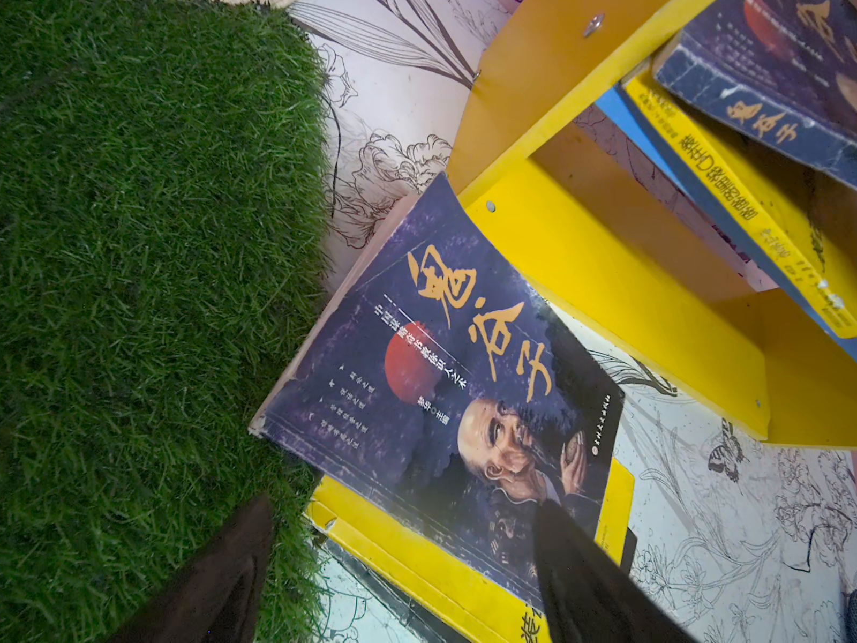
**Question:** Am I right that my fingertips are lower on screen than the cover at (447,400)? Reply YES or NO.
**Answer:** YES.

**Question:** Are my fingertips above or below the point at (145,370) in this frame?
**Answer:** Below.

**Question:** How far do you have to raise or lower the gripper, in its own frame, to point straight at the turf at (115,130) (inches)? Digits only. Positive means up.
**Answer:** 3.3

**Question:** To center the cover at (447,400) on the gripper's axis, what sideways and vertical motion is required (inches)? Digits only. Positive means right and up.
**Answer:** [1.1, -1.5]

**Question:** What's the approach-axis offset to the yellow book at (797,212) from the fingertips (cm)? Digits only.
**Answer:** 13.5

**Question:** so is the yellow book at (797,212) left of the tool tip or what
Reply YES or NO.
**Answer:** NO.

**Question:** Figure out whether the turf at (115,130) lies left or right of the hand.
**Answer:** left

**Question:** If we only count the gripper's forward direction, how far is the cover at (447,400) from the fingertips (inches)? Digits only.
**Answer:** 3.6

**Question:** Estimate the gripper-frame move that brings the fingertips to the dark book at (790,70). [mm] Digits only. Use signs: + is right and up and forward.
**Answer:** [167, 106, 115]

